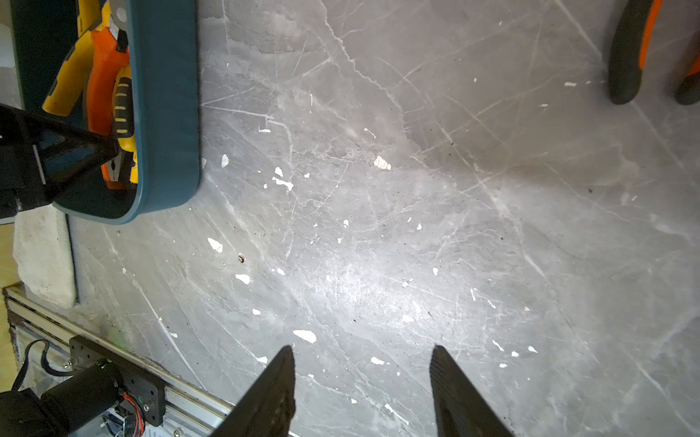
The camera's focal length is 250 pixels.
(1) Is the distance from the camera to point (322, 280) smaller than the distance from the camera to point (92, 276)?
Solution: Yes
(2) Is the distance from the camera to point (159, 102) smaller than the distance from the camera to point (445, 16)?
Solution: No
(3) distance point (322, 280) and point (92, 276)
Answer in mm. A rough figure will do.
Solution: 378 mm
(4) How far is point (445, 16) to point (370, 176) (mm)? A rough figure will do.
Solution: 119 mm
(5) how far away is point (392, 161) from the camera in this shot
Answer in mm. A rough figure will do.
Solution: 203 mm
